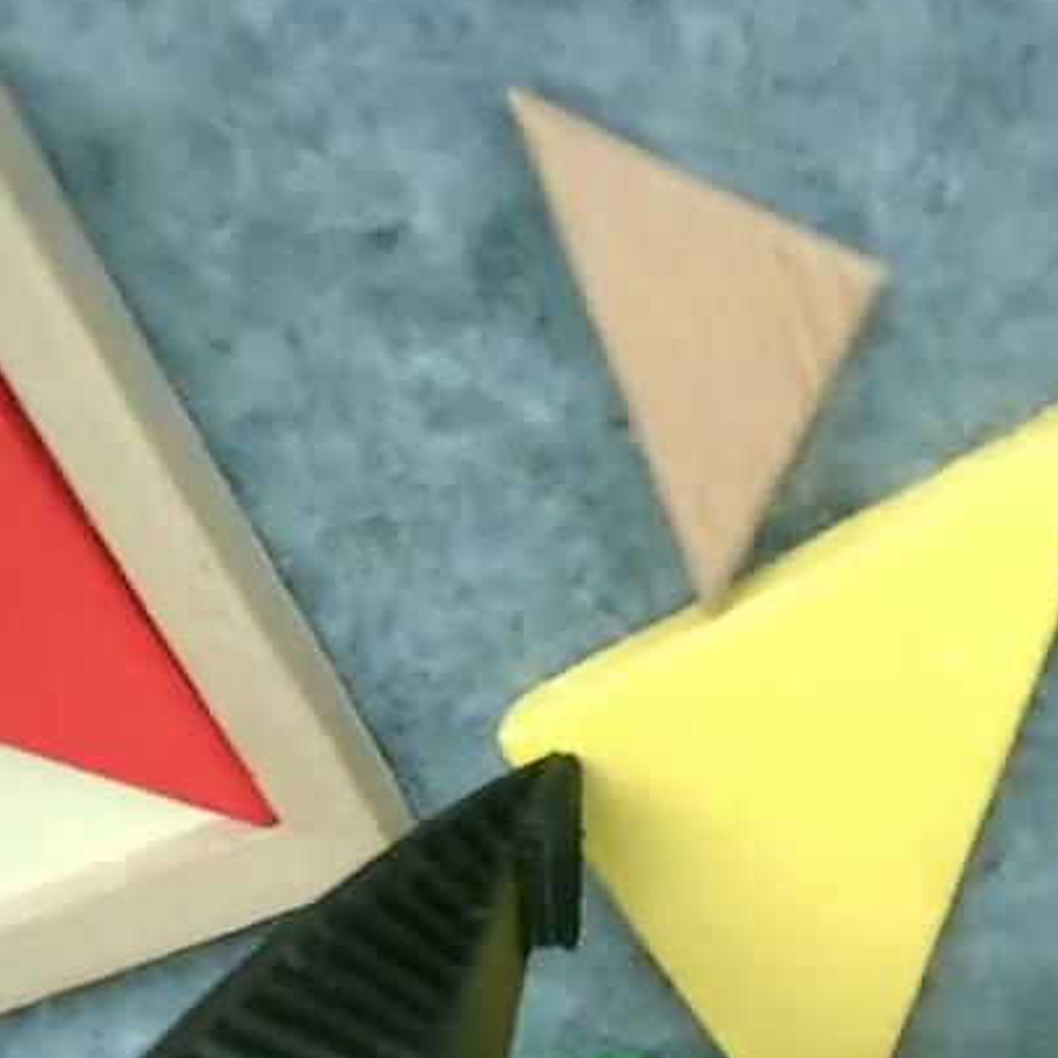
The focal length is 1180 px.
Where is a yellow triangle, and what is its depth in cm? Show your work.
Location: (794, 752)
Edges: (614, 647), (991, 791)
Size in the image = √((991 − 614)² + (791 − 647)²) = 404 px
Actual size ≈ 3.9 cm
Distance from the camera = focal length × actual size ÷ size in the image = 1180 × 3.9 ÷ 404 = 11.4 cm
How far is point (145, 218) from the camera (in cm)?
11.0
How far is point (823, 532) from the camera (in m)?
0.115
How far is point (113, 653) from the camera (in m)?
0.115
